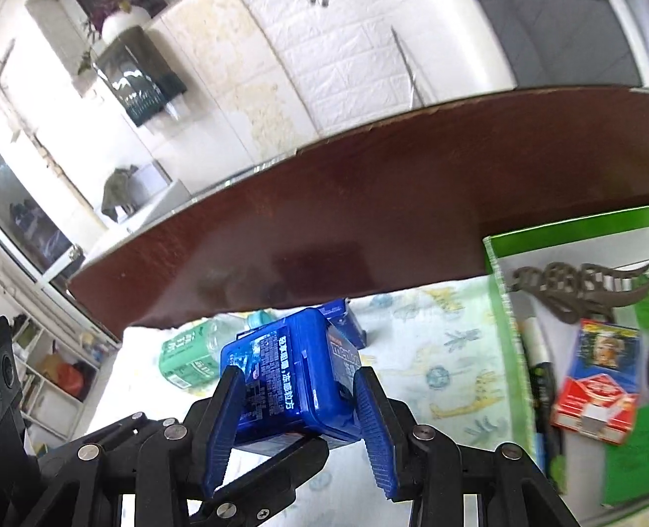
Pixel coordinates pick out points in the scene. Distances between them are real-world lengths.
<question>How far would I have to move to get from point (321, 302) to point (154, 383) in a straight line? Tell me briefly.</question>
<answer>Somewhere around 27 centimeters.</answer>
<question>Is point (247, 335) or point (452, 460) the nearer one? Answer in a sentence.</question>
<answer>Point (452, 460) is the nearer one.</answer>
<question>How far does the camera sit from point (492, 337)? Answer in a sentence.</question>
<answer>The depth is 22 centimeters.</answer>
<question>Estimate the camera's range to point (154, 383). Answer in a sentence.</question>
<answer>I'd estimate 36 centimeters.</answer>
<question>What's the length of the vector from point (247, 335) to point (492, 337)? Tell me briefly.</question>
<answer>20 centimeters or so.</answer>
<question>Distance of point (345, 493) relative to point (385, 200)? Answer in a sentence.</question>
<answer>It's about 22 centimeters.</answer>
